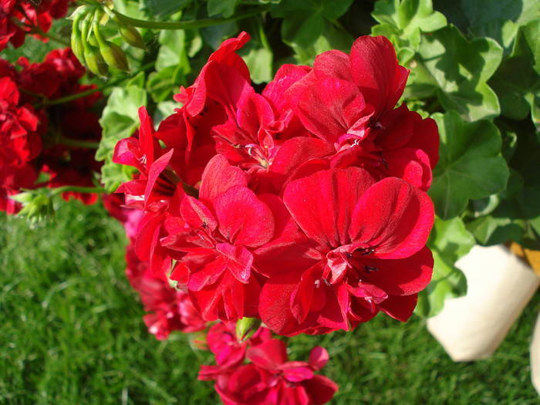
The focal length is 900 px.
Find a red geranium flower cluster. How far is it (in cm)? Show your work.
Location: (290, 190)
Edge pixels: (120, 190), (426, 194)
Size in pixels = √((426 - 120)² + (194 - 190)²) = 306 px
Physical size ≈ 8.9 cm
Depth = focal length × physical size / size in pixels = 900 × 8.9 / 306 = 26.2 cm
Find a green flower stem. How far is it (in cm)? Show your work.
Location: (186, 22)
Edge pixels: (107, 11), (268, 8)
Size in pixels = √((268 - 107)² + (11 - 8)²) = 161 px
Physical size ≈ 5.7 cm
Depth = focal length × physical size / size in pixels = 900 × 5.7 / 161 = 31.9 cm
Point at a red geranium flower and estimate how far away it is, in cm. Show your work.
Location: (352, 252)
Edge pixels: (284, 334), (407, 184)
Size in pixels = √((407 - 284)² + (334 - 184)²) = 194 px
Physical size ≈ 5.6 cm
Depth = focal length × physical size / size in pixels = 900 × 5.6 / 194 = 26.0 cm
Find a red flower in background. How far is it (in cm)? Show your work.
Location: (153, 285)
Edge pixels: (106, 195), (180, 331)
Size in pixels = √((180 - 106)² + (331 - 195)²) = 155 px
Physical size ≈ 6.9 cm
Depth = focal length × physical size / size in pixels = 900 × 6.9 / 155 = 40.1 cm
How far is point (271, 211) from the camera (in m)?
0.256
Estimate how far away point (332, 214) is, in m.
0.257
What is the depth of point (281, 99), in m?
0.275
